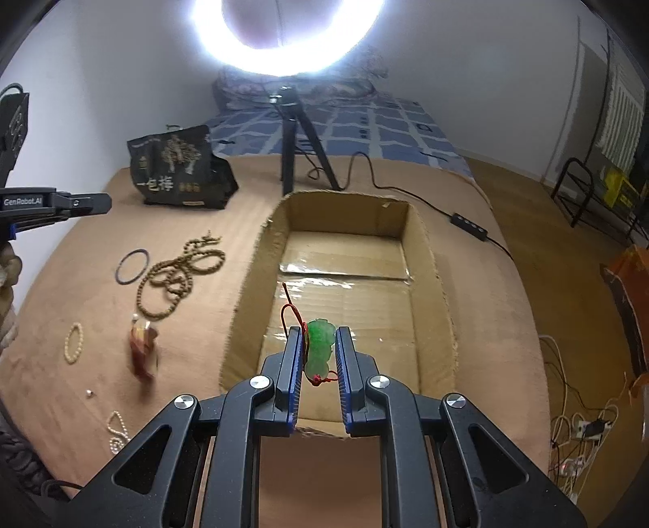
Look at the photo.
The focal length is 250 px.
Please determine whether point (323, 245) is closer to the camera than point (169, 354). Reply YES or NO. NO
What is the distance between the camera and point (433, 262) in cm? The distance from the camera to point (433, 262) is 23.2 centimeters.
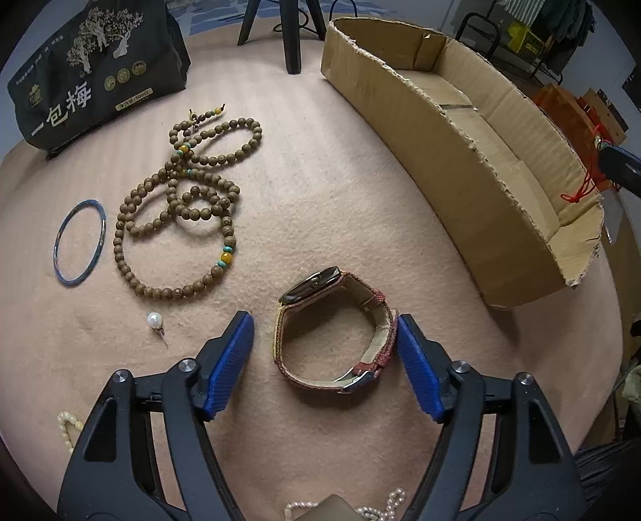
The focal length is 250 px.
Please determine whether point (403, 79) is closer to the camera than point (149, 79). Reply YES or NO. YES
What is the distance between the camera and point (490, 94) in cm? The distance from the camera to point (490, 94) is 18.1 centimeters.
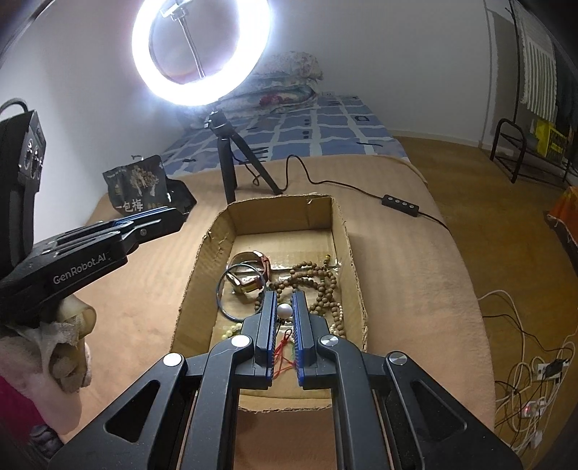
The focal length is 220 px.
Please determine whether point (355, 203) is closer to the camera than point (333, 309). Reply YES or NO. NO
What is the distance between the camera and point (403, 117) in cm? The distance from the camera to point (403, 117) is 127.1 centimeters.
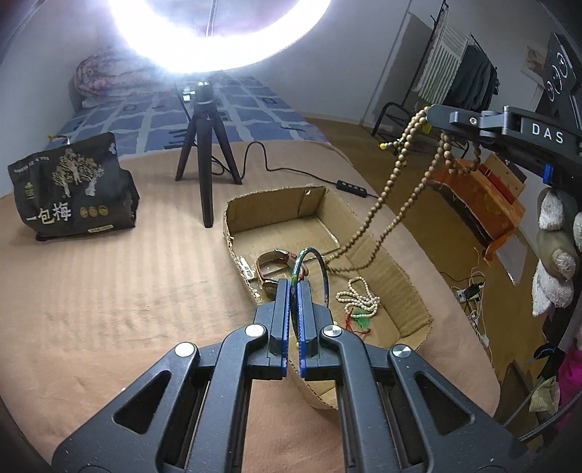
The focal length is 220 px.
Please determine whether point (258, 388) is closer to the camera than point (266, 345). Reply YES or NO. NO
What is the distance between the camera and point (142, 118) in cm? The distance from the camera to point (142, 118) is 53.7 centimeters.
